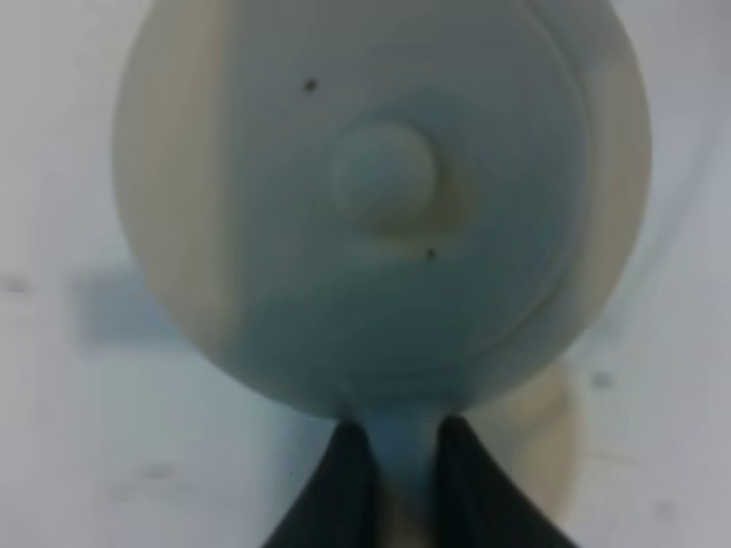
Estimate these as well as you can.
the spot at pixel (x=361, y=446) depth value (mm)	104
depth of the spot at pixel (x=189, y=407) (mm)	214
the spot at pixel (x=111, y=58) range from camera (mm)	187
camera range to the spot at pixel (x=119, y=340) (mm)	201
camera range to the spot at pixel (x=27, y=254) (mm)	186
closer to viewer the spot at pixel (x=32, y=93) vs the spot at pixel (x=193, y=515)	spot at pixel (x=32, y=93)
